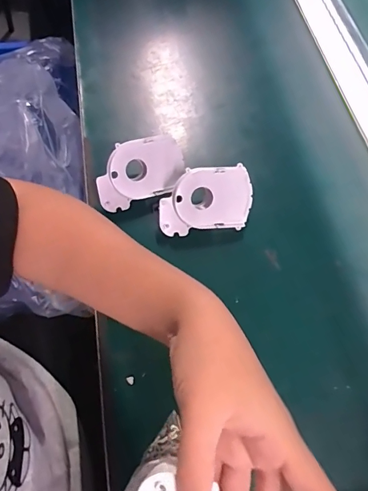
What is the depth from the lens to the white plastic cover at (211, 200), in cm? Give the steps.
Opposite edges: (158, 201), (253, 201)
Physical size parallel to the image plane: about 10.1 cm
Size in pixels = 253 - 158 = 95 px
Focal length: about 400 px
Depth = focal length * physical size / size in pixels = 400 * 10.1 / 95 = 42.5 cm
